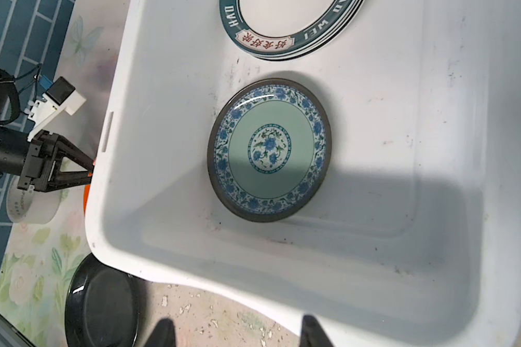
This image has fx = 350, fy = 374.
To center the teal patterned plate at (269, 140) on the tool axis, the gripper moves 49 millimetres right and 99 millimetres down.
